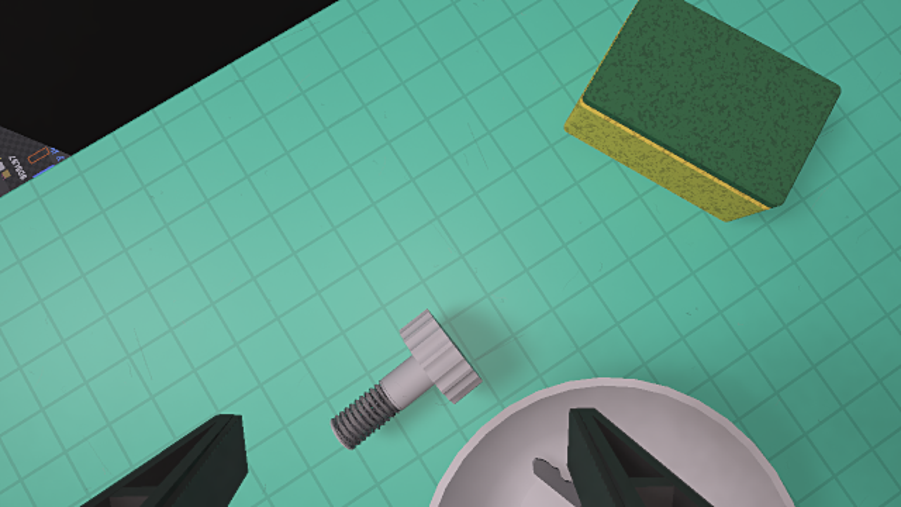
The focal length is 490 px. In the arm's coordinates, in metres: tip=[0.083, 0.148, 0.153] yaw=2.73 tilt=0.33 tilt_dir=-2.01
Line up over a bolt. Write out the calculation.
Bolt: at (408, 380)
Going straight down, the gripper lands at: (423, 382)
Error right in the picture: about -0.006 m
Error up in the picture: about 0.001 m
Picture right, in the arm's axes = (cos(yaw), sin(yaw)) = (cos(2.73), sin(2.73)) = (-0.916, 0.400)
Picture up, in the arm's axes = (-sin(yaw), cos(yaw)) = (-0.400, -0.916)
Move = error right * picture right + error up * picture up = -0.006 * (-0.916, 0.400) + 0.001 * (-0.400, -0.916) = (0.005, -0.003) m
Target = tip + move = (0.083, 0.148) + (0.005, -0.003) = (0.088, 0.145) m
Length of the move = sqrt(0.005^2 + (-0.003)^2) = 0.006 m
Already lined up (within 0.02 m)? 0.006 < 0.02, so yes
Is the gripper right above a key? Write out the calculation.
Key: at (555, 480)
Going straight down, the gripper lands at: (423, 382)
Error right in the picture: about 0.056 m
Error up in the picture: about -0.045 m
Picture right, in the arm's axes = (cos(yaw), sin(yaw)) = (cos(2.73), sin(2.73)) = (-0.916, 0.400)
Picture up, in the arm's axes = (-sin(yaw), cos(yaw)) = (-0.400, -0.916)
Move = error right * picture right + error up * picture up = 0.056 * (-0.916, 0.400) + (-0.045) * (-0.400, -0.916) = (-0.033, 0.064) m
Target = tip + move = (0.083, 0.148) + (-0.033, 0.064) = (0.050, 0.212) m
Length of the move = sqrt((-0.033)^2 + 0.064^2) = 0.072 m
Lined up (within 0.02 m)? 0.072 >= 0.02, so no
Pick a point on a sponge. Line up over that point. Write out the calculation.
Sponge: at (703, 109)
Going straight down, the gripper lands at: (423, 382)
Error right in the picture: about 0.115 m
Error up in the picture: about 0.108 m
Picture right, in the arm's axes = (cos(yaw), sin(yaw)) = (cos(2.73), sin(2.73)) = (-0.916, 0.400)
Picture up, in the arm's axes = (-sin(yaw), cos(yaw)) = (-0.400, -0.916)
Move = error right * picture right + error up * picture up = 0.115 * (-0.916, 0.400) + 0.108 * (-0.400, -0.916) = (-0.149, -0.053) m
Target = tip + move = (0.083, 0.148) + (-0.149, -0.053) = (-0.066, 0.095) m
Length of the move = sqrt((-0.149)^2 + (-0.053)^2) = 0.158 m
Already lined up (within 0.02 m)? 0.158 >= 0.02, so no
